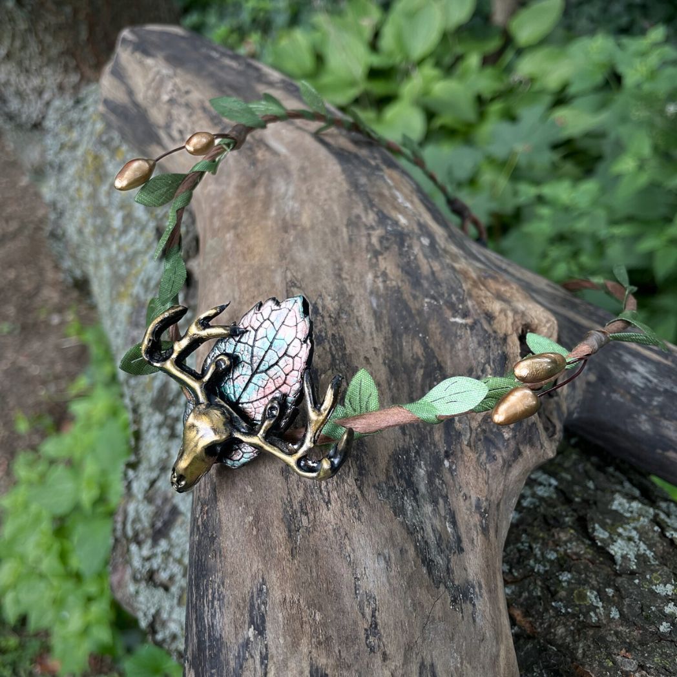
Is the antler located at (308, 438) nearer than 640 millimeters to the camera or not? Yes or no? Yes.
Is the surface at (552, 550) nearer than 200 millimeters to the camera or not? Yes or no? No.
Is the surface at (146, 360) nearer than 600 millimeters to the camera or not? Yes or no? Yes.
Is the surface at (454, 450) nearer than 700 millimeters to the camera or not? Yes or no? Yes.
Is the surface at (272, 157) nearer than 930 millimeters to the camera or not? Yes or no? Yes.
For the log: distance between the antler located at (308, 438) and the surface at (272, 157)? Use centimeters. 14.7
